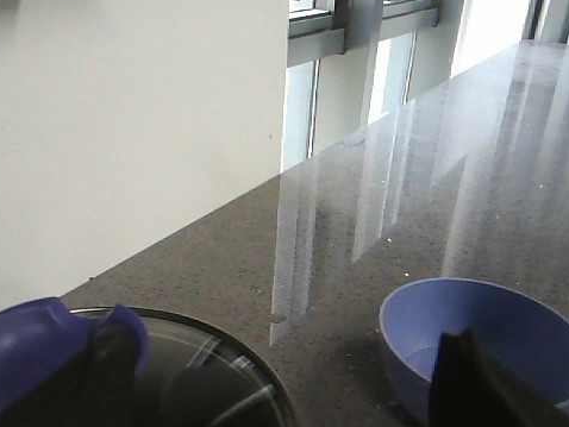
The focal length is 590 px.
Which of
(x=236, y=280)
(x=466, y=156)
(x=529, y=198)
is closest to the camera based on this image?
(x=236, y=280)

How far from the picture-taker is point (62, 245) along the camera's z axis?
20.99 inches

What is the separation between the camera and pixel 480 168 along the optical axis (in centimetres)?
91.4

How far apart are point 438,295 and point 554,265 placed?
0.776 ft

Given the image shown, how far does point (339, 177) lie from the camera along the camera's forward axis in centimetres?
84.6

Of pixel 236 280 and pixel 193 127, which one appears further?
pixel 193 127

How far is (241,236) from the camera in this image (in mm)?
669

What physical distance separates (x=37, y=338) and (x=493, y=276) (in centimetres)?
52.0

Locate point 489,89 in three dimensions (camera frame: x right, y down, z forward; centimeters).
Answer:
(49.2, -29.7, 140.7)

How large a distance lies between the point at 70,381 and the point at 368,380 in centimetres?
41.5

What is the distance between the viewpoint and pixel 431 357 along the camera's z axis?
0.48 metres

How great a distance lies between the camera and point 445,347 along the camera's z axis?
0.346ft

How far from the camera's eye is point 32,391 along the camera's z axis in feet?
0.28

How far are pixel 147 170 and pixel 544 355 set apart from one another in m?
0.40

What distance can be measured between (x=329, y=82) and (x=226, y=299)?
1316mm

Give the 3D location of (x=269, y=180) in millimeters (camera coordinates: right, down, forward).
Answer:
(-21, -46, 812)

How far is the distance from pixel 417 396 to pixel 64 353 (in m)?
0.25

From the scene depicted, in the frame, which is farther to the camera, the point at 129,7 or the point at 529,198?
the point at 529,198

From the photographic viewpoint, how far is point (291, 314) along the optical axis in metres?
0.55

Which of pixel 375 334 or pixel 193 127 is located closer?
pixel 375 334

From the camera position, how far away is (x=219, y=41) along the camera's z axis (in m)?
0.65

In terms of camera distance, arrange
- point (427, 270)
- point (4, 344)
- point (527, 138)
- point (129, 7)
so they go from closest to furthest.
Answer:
point (4, 344) < point (129, 7) < point (427, 270) < point (527, 138)

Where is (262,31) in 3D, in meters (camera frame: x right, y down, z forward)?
(-0.027, -0.223, 0.717)
